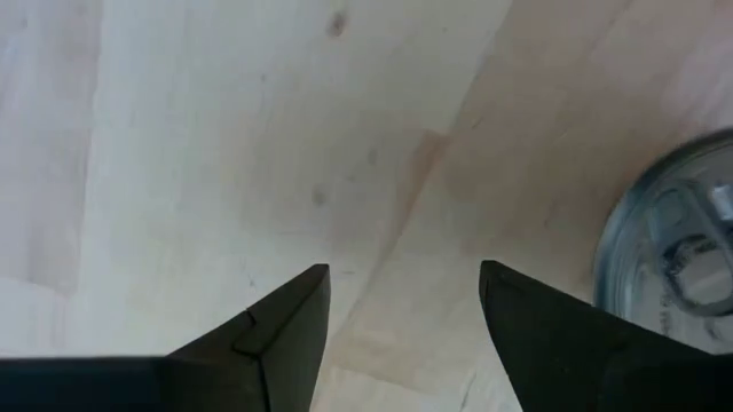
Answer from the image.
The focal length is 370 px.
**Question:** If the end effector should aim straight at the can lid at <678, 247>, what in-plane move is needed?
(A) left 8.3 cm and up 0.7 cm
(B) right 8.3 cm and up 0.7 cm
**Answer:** (B)

